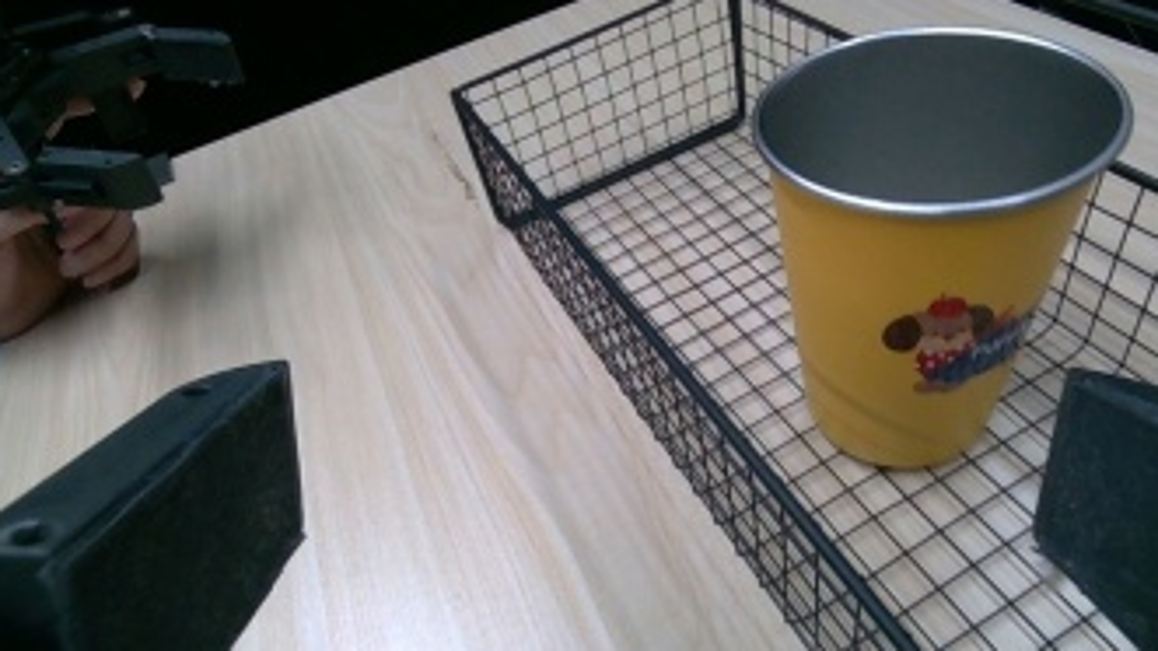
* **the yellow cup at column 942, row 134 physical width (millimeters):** 77
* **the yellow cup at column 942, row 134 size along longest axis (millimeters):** 116
